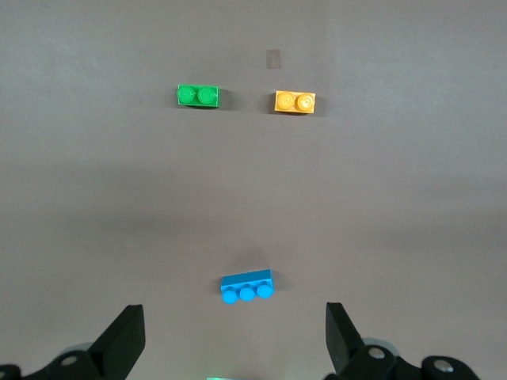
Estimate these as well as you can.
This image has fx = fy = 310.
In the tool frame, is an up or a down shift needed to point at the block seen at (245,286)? Down.
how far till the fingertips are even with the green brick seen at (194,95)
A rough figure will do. Approximately 33 cm.
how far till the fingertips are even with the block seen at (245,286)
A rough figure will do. Approximately 38 cm.
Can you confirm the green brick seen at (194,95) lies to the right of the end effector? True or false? False.
